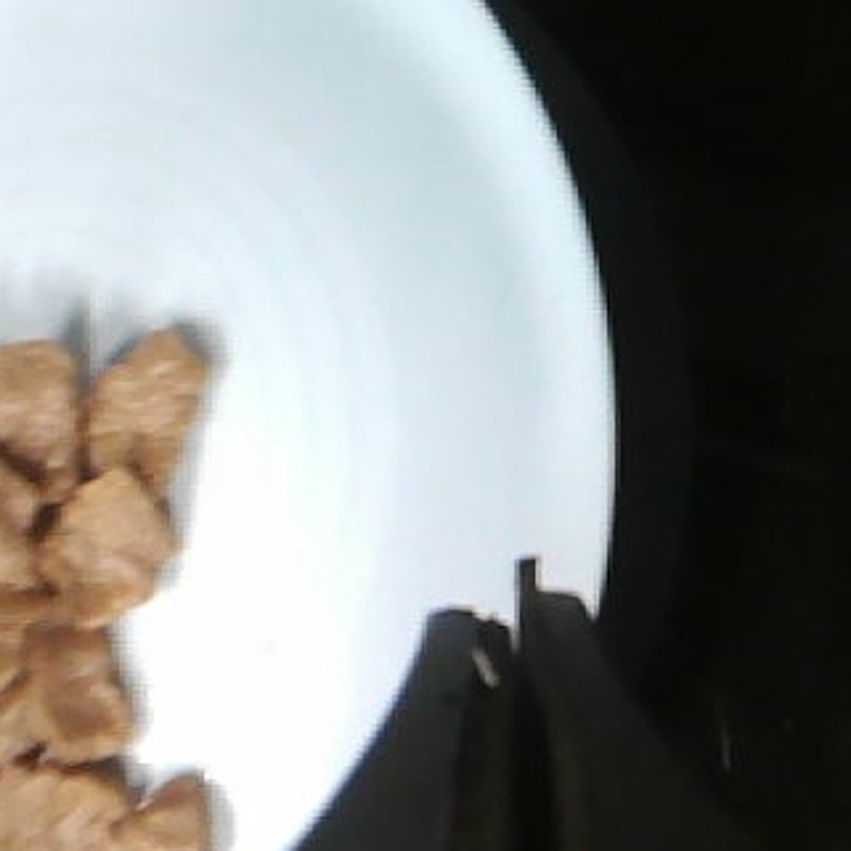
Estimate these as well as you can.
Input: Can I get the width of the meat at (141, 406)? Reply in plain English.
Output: I'd say 1.5 centimeters.
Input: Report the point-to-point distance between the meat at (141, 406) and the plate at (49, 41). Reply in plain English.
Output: About 6.0 centimeters.
